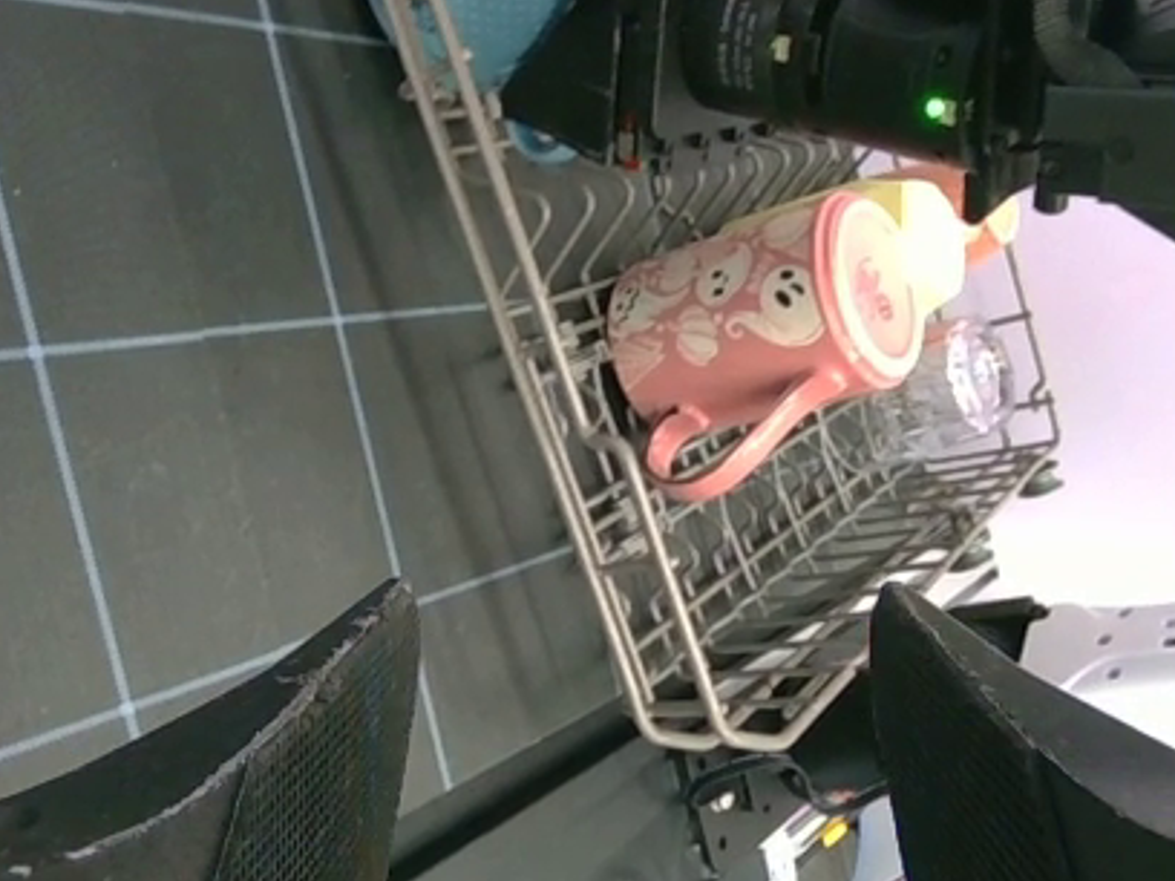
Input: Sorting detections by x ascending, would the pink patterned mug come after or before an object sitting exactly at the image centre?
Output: after
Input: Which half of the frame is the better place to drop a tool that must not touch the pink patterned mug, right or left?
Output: left
